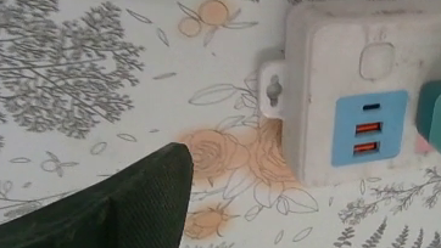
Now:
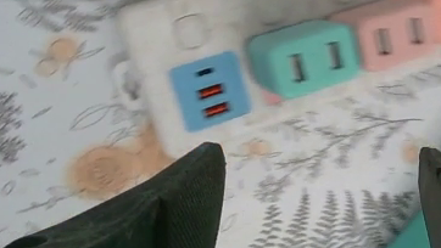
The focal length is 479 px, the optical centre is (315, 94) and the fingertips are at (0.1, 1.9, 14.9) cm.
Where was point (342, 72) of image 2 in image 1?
out of view
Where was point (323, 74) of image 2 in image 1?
out of view
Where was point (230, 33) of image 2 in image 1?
[413, 72]
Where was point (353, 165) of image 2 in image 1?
[438, 207]
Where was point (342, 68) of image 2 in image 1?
out of view
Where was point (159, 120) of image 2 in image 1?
[308, 147]
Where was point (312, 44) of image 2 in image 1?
out of view
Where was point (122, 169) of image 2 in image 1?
[224, 158]
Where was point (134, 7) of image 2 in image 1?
[330, 20]
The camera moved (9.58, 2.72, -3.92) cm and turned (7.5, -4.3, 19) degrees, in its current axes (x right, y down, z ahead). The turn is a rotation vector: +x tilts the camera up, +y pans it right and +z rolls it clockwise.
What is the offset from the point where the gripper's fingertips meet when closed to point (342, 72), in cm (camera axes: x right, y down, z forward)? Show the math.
In image 1: out of view, so can't triangulate
Depth by eye ≈ 21.4 cm
Right of the camera = (x - centre x) × depth / focal length = (342 - 315) × 21.4 / 479 = 1.2 cm
Down from the camera = (y - centre y) × depth / focal length = (72 - 94) × 21.4 / 479 = -1.0 cm
Offset = (right, down, depth) - fingertips = (1.2, -1.0, 21.4) - (0.1, 1.9, 14.9) = (1.1, -2.9, 6.5) cm
Between the fingers? no
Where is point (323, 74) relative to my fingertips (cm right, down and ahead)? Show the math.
In image 1: out of view, so can't triangulate
Depth by eye ≈ 21.0 cm
Right of the camera = (x - centre x) × depth / focal length = (323 - 315) × 21.0 / 479 = 0.4 cm
Down from the camera = (y - centre y) × depth / focal length = (74 - 94) × 21.0 / 479 = -0.9 cm
Offset = (right, down, depth) - fingertips = (0.4, -0.9, 21.0) - (0.1, 1.9, 14.9) = (0.3, -2.8, 6.1) cm
Between the fingers? no
